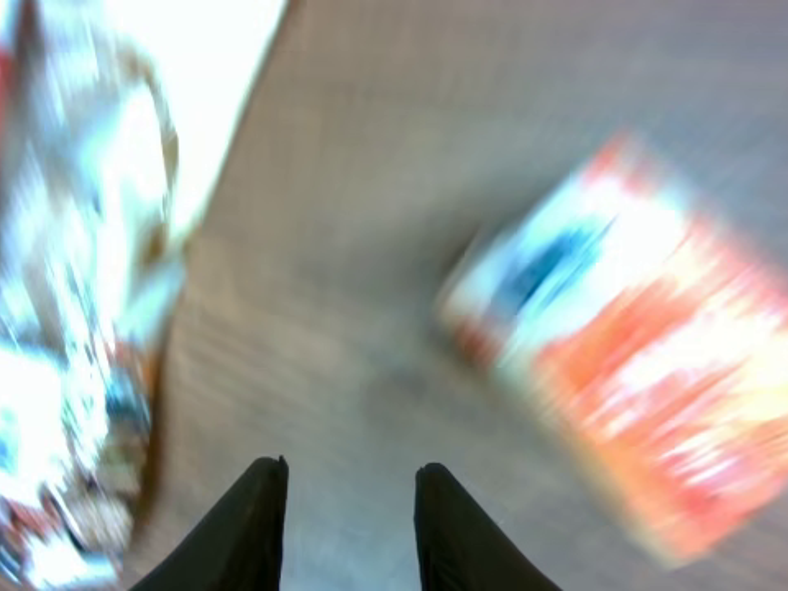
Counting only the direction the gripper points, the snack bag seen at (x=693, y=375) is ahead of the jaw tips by 4 cm.
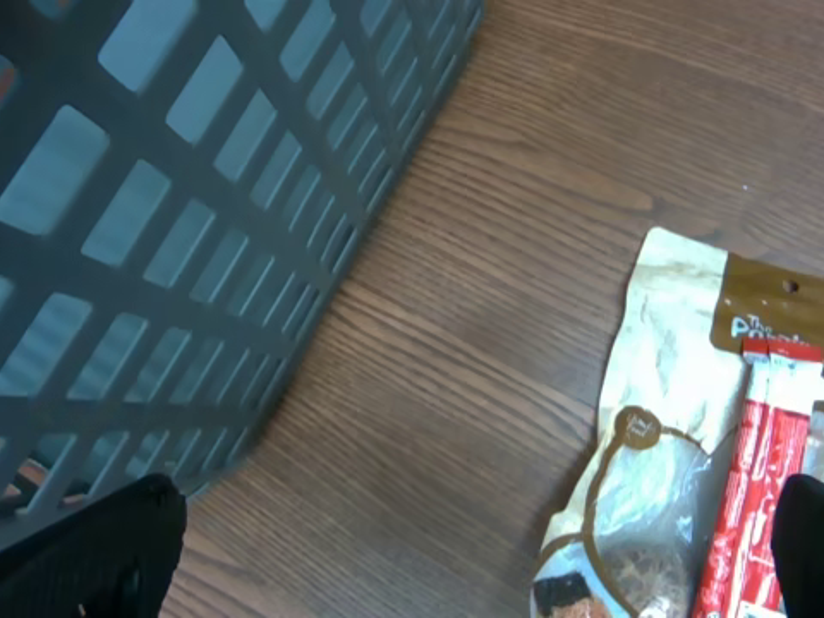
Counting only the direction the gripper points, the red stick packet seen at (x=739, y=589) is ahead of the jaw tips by 9 cm.
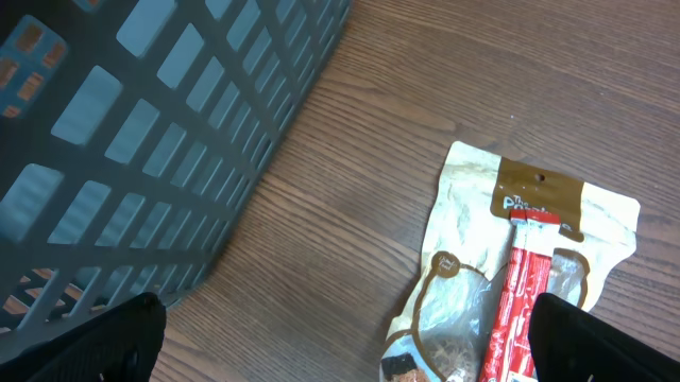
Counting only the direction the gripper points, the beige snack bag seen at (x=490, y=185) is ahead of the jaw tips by 20 cm.
